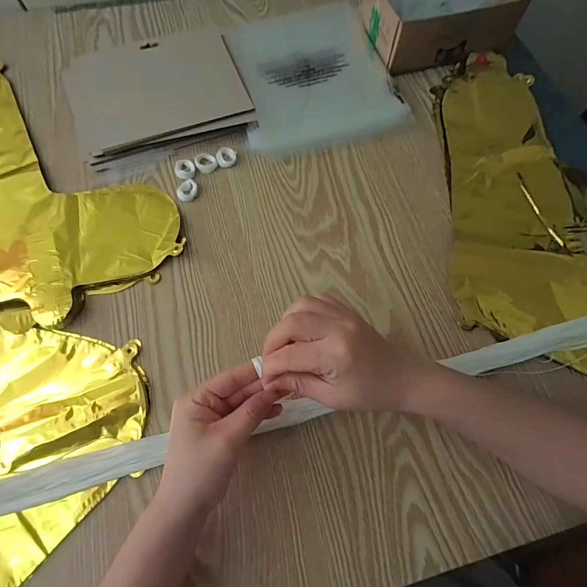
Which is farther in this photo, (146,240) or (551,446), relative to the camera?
(146,240)

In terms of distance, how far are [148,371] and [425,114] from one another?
1.535 feet

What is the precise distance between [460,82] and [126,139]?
456 mm

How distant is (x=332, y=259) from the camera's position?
393 millimetres

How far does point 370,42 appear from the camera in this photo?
504 mm

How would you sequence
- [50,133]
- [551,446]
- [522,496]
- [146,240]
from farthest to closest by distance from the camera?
[50,133] → [146,240] → [522,496] → [551,446]

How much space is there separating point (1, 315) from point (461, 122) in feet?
1.953

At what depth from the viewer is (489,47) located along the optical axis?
48.2 centimetres

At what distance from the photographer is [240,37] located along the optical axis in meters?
0.489

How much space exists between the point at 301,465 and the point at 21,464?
247 mm

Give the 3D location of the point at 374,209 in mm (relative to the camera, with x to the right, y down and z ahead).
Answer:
(96, -101, 418)

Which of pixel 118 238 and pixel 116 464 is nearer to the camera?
pixel 116 464

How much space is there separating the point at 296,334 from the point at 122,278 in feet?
0.769

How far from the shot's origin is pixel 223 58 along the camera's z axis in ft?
1.542

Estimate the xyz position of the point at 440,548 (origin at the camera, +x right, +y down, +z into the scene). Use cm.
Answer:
(12.4, 21.6, 30.2)

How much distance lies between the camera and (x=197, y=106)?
1.478ft

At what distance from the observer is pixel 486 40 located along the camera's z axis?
0.478m

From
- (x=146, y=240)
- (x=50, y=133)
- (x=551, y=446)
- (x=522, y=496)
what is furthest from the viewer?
(x=50, y=133)

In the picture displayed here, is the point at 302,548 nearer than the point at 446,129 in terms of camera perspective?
Yes

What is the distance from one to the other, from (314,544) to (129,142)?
0.477 meters

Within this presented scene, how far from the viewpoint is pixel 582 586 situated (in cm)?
58.7

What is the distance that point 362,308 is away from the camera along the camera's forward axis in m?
0.373

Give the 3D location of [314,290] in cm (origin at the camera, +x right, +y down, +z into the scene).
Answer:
(2.2, -0.4, 38.1)
